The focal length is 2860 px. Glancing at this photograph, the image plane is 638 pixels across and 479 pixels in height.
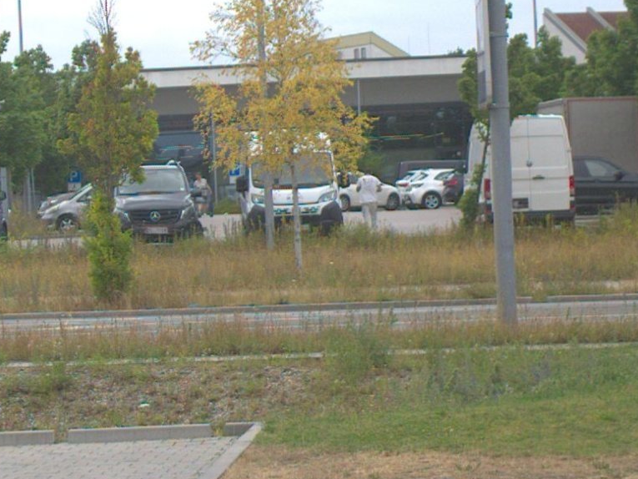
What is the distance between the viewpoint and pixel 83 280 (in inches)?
2045

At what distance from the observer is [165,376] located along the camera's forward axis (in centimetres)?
2793

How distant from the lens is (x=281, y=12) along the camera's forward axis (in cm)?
5348

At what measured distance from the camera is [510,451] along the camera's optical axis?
16.7 m

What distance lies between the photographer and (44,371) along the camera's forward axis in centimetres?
2827

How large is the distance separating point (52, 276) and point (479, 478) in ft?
124

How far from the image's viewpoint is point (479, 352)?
2805cm

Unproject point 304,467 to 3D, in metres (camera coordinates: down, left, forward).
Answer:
(1.31, 0.08, 16.57)

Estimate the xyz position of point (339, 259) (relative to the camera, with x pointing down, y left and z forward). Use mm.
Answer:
(364, -392, 53512)

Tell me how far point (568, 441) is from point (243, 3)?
37.1 metres

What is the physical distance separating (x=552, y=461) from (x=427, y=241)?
141 feet

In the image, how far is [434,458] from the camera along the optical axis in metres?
16.7

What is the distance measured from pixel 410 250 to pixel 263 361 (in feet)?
94.7

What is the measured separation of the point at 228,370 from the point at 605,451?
1192cm

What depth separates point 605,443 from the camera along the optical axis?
665 inches

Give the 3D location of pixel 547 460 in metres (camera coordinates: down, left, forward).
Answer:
(1.23, -1.28, 16.19)

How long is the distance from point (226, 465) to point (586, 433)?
7.26 feet

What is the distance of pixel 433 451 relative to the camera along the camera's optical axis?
17122mm
